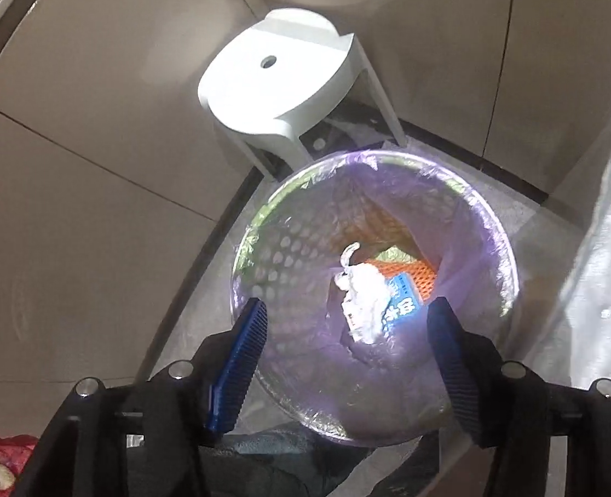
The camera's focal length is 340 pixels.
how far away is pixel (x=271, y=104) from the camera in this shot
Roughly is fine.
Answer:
52 centimeters.
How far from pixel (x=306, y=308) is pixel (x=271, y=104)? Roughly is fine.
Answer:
33 centimeters.
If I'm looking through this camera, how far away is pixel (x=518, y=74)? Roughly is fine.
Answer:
38 centimeters.
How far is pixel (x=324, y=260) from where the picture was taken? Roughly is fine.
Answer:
45 centimeters.
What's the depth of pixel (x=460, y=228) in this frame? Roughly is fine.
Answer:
29 centimeters.
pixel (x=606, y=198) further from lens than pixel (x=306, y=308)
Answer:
No.
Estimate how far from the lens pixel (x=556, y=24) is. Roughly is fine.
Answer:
25 centimeters.
